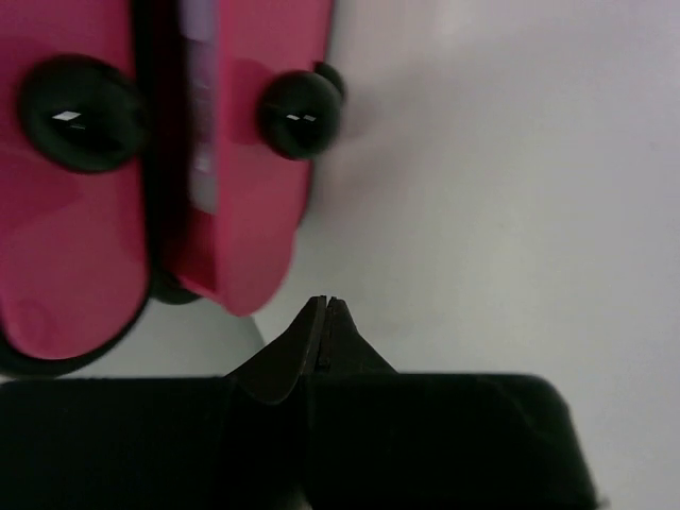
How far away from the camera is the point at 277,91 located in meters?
0.150

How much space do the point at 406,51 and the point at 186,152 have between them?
0.119 m

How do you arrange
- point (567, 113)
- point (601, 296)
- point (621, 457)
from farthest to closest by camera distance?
point (621, 457)
point (601, 296)
point (567, 113)

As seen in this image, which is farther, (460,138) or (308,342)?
(460,138)

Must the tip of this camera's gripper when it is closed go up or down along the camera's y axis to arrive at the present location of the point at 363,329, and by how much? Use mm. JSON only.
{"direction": "down", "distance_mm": 32}

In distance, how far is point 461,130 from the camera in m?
0.207

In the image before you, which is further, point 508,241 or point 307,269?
point 307,269

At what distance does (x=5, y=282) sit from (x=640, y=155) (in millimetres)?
238

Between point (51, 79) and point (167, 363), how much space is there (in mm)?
286

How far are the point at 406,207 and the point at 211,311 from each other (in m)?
0.232

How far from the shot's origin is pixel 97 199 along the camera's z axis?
13.6 cm

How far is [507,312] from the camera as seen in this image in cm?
23.0

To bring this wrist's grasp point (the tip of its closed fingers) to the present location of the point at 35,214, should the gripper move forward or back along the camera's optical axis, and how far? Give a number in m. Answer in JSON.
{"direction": "back", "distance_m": 0.027}

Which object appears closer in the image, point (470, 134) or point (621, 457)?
point (470, 134)

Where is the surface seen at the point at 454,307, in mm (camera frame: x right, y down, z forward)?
(65, 31, 245)

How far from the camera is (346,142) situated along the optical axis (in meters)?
0.240

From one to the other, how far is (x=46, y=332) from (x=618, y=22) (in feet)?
0.792

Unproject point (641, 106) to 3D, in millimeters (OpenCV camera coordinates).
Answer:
(122, -61, 169)

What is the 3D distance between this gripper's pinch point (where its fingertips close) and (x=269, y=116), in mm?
72

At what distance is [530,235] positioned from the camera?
209 millimetres

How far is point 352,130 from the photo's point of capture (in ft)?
0.773

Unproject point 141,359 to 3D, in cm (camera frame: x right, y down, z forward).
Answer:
(-16.3, 8.4, 33.3)

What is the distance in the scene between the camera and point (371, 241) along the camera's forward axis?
10.09 inches

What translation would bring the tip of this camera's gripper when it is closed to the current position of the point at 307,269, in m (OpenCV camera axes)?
(-0.019, -0.009, 0.140)

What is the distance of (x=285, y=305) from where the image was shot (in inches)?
12.34

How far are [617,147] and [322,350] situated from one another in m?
0.164

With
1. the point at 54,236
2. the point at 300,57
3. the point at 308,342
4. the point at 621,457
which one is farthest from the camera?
the point at 621,457
